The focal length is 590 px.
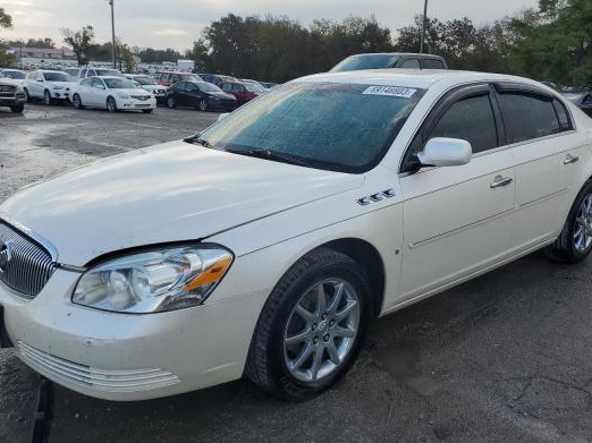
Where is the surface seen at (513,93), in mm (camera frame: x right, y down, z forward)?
(1579, -932, 4236)

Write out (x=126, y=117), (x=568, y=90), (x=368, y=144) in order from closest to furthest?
(x=368, y=144) → (x=126, y=117) → (x=568, y=90)

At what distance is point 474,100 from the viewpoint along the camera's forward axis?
3.86 meters

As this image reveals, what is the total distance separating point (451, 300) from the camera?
169 inches

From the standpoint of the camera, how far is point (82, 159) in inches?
422

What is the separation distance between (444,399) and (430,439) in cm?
36

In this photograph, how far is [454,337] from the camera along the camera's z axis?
12.3 feet

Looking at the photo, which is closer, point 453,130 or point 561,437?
point 561,437

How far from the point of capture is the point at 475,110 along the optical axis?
384cm

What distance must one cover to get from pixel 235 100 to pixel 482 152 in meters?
24.4

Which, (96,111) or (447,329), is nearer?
(447,329)

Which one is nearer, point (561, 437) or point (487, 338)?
point (561, 437)

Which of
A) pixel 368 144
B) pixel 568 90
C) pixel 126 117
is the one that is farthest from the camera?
pixel 568 90

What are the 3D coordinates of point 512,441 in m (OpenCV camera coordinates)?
(0.99, 1.01, 2.71)

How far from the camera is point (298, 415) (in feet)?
9.50

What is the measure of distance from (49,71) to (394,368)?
27.2 meters

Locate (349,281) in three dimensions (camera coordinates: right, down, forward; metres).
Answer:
(0.27, 0.30, 2.99)

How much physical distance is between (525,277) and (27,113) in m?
20.3

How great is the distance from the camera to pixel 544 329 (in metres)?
3.87

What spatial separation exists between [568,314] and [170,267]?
2.97 m

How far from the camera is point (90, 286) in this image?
2453 mm

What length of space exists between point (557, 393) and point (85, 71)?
28.1 meters

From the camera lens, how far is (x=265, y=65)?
61433 millimetres
